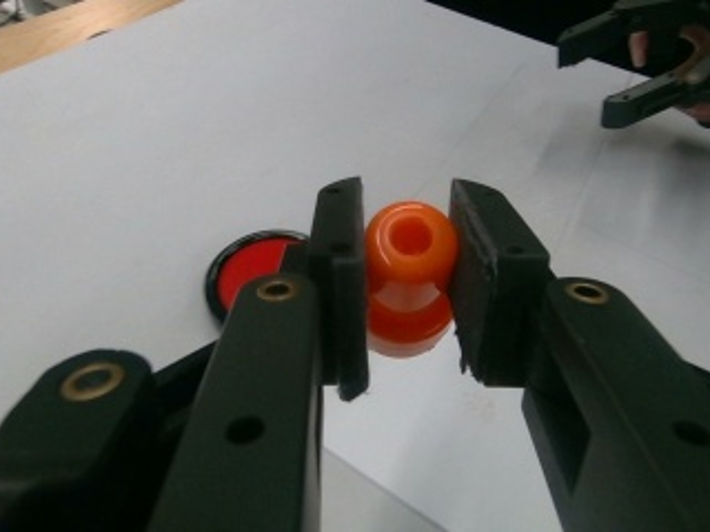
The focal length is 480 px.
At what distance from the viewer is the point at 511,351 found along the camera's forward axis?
0.09 m

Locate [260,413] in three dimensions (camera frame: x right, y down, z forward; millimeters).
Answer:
(-11, 17, 54)

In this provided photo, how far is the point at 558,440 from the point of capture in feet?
0.24

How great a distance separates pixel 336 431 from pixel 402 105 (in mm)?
262

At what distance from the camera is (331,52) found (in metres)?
0.42

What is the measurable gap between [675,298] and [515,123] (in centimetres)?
17.7

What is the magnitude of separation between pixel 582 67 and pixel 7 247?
476 millimetres

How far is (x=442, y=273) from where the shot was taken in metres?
0.10

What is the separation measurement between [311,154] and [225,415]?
0.28 metres

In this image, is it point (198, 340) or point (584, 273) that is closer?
point (198, 340)

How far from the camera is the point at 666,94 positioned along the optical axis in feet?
0.88

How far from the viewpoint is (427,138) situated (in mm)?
348

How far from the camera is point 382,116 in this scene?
1.181ft

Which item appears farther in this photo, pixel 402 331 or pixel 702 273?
pixel 702 273

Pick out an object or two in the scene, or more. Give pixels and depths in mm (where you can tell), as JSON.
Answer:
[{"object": "black case", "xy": [247, 271]}, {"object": "white table cover", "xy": [69, 167], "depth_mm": 293}]

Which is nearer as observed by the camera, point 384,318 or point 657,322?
point 384,318

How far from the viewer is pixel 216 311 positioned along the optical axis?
22.2 cm

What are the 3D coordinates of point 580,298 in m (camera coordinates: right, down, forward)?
(0.036, 0.005, 0.075)
